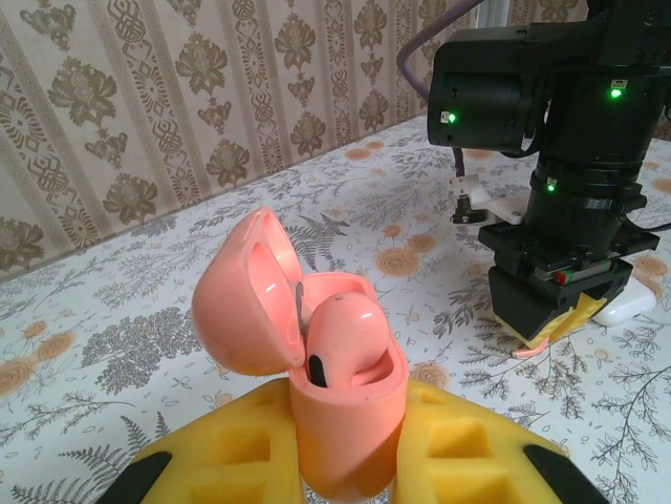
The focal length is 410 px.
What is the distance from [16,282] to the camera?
1.474ft

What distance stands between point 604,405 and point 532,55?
0.239 metres

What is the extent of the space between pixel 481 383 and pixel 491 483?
0.274 m

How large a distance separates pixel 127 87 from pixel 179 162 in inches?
4.32

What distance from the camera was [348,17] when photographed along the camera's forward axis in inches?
24.07

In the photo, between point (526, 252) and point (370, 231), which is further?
point (370, 231)

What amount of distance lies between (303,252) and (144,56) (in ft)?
0.979

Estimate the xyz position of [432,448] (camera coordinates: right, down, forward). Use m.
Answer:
(0.016, 0.033, 0.067)

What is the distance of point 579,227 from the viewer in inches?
9.77

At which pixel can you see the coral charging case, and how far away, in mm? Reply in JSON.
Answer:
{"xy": [346, 453], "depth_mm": 67}

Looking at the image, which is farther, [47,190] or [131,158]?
[131,158]

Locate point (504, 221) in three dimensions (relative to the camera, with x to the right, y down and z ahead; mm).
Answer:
(128, -24, 314)

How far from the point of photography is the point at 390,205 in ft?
1.688

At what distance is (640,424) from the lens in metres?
0.273

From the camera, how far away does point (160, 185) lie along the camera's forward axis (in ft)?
1.812

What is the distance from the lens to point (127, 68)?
0.469m

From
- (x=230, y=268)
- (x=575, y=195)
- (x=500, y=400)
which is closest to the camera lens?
(x=230, y=268)

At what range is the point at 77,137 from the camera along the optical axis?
469 millimetres
